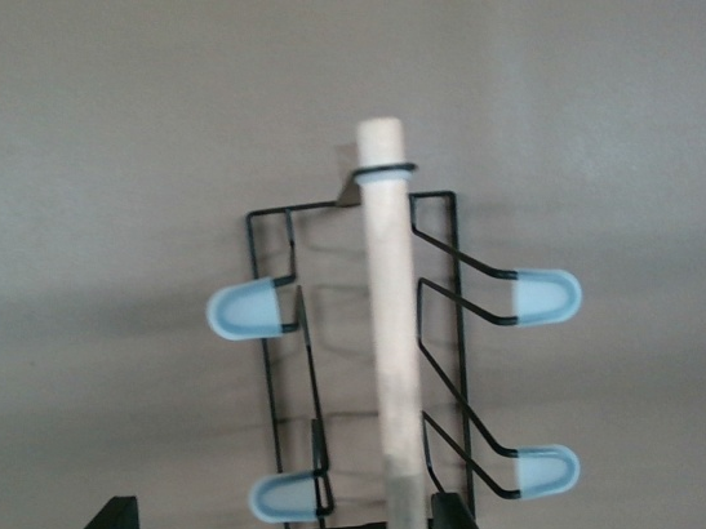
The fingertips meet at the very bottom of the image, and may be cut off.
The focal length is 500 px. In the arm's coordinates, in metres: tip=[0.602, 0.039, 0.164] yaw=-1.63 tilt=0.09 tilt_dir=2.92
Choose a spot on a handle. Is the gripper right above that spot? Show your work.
Handle: pixel (393, 361)
Spot straight below the gripper: (293, 468)
Offset right in the picture ≈ 0.033 m
Offset up in the picture ≈ 0.049 m
Picture right, in the arm's axes = (cos(yaw), sin(yaw)) = (cos(-1.63), sin(-1.63)) = (-0.059, -0.998)
Picture up, in the arm's axes = (-sin(yaw), cos(yaw)) = (0.998, -0.059)
Move = offset right · picture right + offset up · picture up = 0.033 · (-0.059, -0.998) + 0.049 · (0.998, -0.059) = (0.047, -0.036) m
Goal = tip + move = (0.602, 0.039) + (0.047, -0.036) = (0.649, 0.003) m
Length of the move = √(0.047² + (-0.036)²) = 0.059 m
Lined up (within 0.02 m)? 0.059 ≥ 0.02, so no
